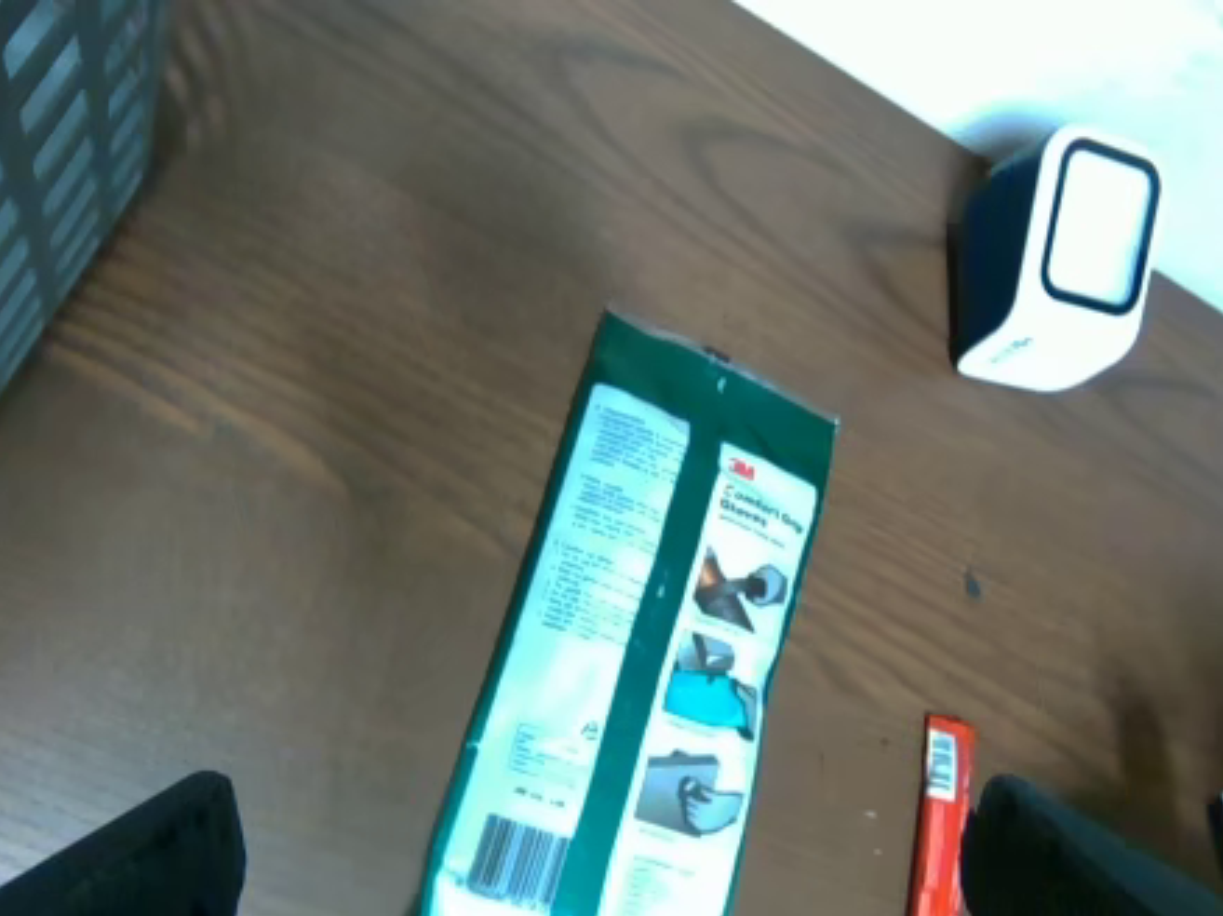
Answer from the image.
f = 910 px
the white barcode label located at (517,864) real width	3.6 cm
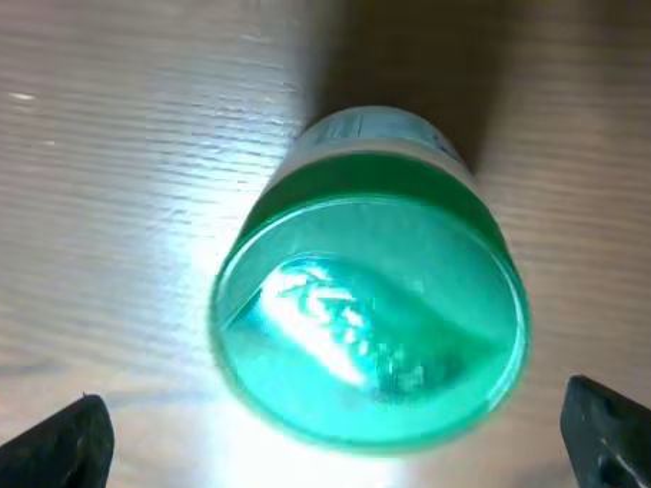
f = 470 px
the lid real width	6.5 cm
